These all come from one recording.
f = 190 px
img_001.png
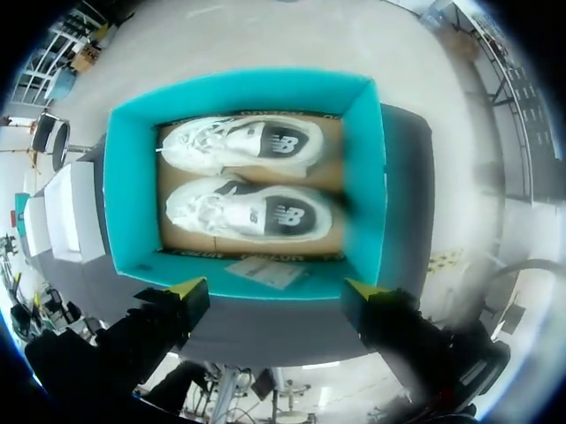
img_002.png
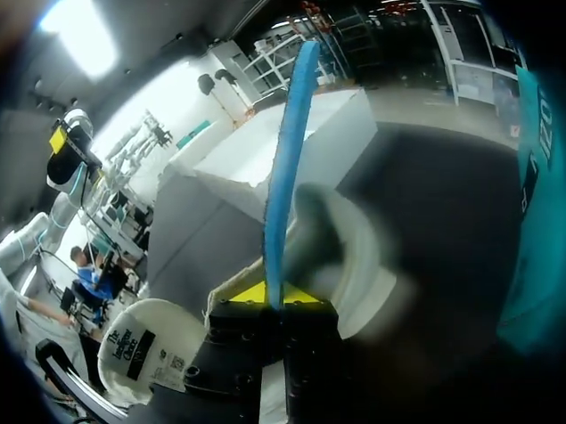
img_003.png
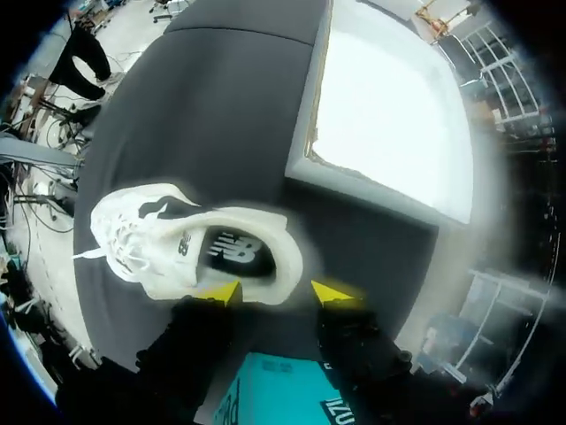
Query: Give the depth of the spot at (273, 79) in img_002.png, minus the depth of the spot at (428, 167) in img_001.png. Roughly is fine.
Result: 329 centimetres.
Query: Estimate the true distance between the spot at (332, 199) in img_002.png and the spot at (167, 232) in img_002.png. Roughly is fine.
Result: 64 centimetres.
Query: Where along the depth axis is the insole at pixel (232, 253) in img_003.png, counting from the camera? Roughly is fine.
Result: 20 centimetres.
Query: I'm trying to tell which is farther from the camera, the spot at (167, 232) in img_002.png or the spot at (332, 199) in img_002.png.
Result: The spot at (167, 232) in img_002.png.
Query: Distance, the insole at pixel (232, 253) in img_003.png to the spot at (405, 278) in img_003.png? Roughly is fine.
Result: 30 centimetres.
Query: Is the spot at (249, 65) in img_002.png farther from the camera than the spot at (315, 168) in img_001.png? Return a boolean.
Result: True
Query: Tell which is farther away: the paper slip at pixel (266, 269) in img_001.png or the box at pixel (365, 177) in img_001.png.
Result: The paper slip.
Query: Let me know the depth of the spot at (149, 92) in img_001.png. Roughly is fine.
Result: 18 centimetres.
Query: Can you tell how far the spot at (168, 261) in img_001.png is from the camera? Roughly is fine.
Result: 30 centimetres.
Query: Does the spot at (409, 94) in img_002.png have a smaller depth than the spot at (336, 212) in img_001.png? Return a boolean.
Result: False
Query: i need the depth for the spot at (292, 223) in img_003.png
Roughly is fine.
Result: 24 centimetres.
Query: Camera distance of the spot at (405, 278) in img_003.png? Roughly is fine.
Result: 27 centimetres.
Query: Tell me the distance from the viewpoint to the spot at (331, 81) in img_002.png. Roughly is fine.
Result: 242 centimetres.
